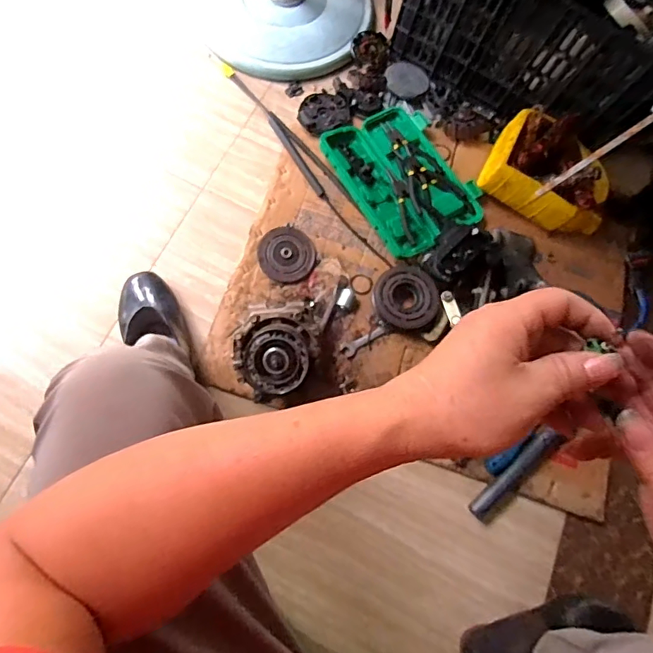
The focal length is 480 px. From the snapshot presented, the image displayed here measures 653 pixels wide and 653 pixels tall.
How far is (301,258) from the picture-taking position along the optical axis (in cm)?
88.5

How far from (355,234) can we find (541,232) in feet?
1.192

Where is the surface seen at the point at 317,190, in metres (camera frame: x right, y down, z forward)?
(-0.018, -0.269, 0.921)

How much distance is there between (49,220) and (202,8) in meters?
0.592

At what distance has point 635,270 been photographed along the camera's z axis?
3.177ft

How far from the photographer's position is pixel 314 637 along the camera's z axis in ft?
2.550

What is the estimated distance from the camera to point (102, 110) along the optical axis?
3.249 feet

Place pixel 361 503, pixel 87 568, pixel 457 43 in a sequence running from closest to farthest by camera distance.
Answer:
pixel 87 568
pixel 361 503
pixel 457 43

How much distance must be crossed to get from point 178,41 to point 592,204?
920 millimetres

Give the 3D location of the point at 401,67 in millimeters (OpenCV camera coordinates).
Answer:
(164, -568, 1004)

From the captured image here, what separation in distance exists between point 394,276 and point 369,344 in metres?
0.129

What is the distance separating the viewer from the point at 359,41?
100.1 centimetres

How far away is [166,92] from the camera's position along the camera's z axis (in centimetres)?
98.5

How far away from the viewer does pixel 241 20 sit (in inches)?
39.11

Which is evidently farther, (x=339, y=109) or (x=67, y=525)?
(x=339, y=109)

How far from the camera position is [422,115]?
96.9 centimetres

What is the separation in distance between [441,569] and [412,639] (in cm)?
10.2

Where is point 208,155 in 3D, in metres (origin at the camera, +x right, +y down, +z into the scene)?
(-0.243, -0.352, 0.939)

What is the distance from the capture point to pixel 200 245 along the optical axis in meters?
0.876

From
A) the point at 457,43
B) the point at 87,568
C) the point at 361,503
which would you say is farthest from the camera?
the point at 457,43

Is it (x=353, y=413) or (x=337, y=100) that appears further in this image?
(x=337, y=100)

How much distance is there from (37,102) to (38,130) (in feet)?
0.216

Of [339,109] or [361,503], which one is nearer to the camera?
[361,503]
